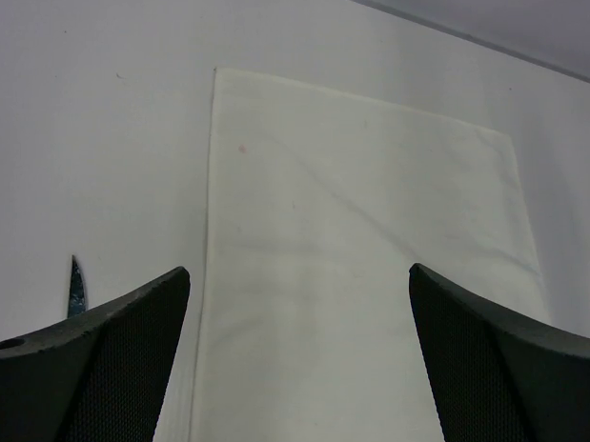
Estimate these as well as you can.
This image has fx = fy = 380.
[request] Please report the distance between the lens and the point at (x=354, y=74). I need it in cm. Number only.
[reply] 53.2
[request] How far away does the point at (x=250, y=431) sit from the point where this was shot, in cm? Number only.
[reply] 35.9
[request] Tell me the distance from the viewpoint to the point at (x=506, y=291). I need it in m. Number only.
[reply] 0.517
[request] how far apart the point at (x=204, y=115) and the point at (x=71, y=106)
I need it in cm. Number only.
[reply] 13.6
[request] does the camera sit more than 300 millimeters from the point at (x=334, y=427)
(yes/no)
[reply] Yes.
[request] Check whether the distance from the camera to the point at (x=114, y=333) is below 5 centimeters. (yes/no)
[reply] No.
